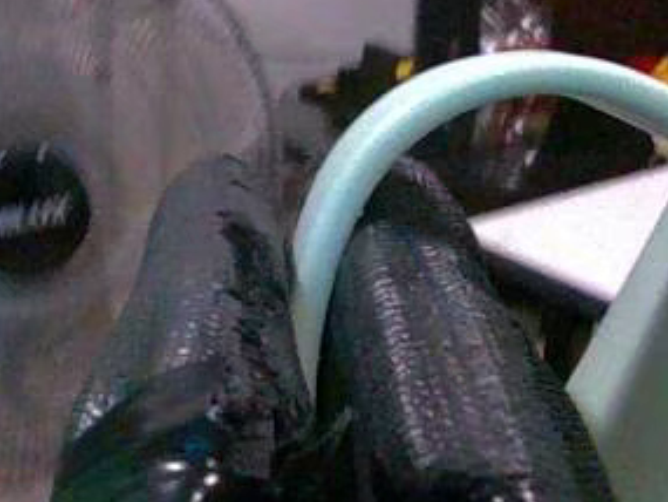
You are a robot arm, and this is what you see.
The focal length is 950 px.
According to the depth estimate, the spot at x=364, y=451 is 63 mm from the camera.
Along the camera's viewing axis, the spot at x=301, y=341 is 72 mm out.
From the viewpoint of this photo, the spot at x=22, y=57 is 580 mm away.
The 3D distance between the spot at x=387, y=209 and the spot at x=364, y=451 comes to 21 mm.
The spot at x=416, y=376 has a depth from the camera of 64 mm.
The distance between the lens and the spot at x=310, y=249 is 73 mm.
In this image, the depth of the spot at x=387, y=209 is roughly 76 mm.
